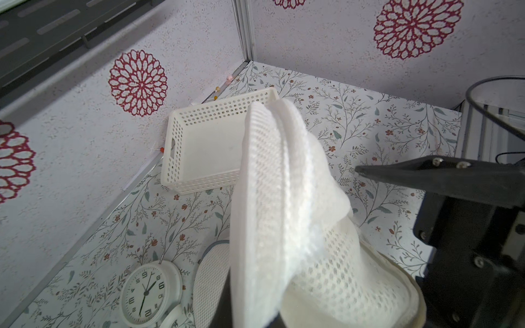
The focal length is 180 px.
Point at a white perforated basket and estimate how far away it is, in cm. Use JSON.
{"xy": [201, 164], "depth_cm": 54.5}
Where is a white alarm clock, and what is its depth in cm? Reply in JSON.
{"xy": [152, 290], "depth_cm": 36.8}
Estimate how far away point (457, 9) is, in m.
0.41
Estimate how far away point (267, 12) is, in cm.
65.6
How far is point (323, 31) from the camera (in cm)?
59.8
